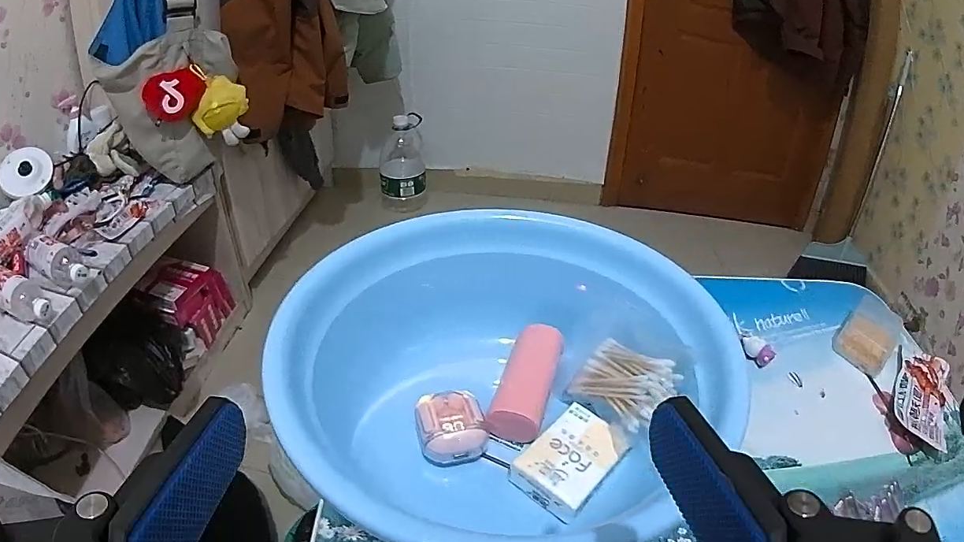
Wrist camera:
The depth of the light blue basin at 419,307 is 34.9 centimetres.
The depth of the pink cylindrical tube at 516,413 is 28.4 centimetres.
A grasp on the pink cylindrical tube at 516,413 requires a jaw opening of about 3.4 centimetres.
